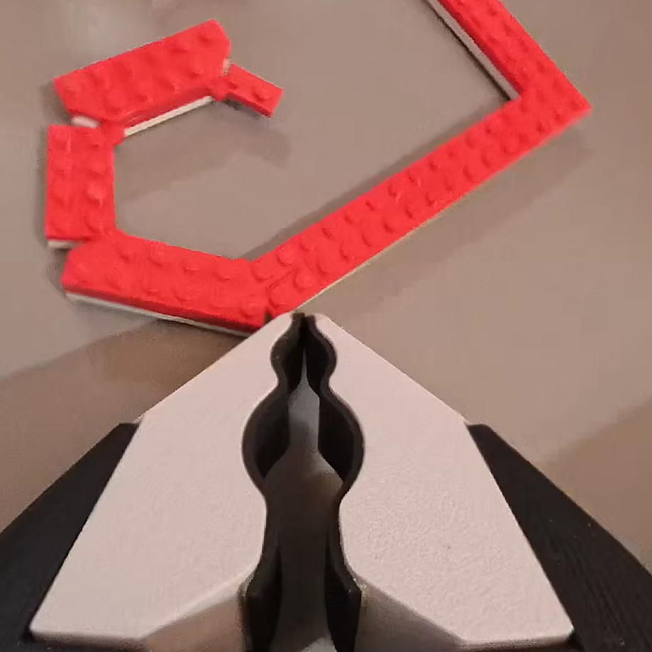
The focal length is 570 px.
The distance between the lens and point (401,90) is 19.0 cm.
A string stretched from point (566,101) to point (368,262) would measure 9.0 cm.
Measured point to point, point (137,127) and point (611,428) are 16.1 cm apart.
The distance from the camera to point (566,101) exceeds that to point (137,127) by 3.4 cm.
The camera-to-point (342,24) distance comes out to 19.2 cm.
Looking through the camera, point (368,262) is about 16.7 cm away.
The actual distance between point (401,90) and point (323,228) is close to 6.2 cm.
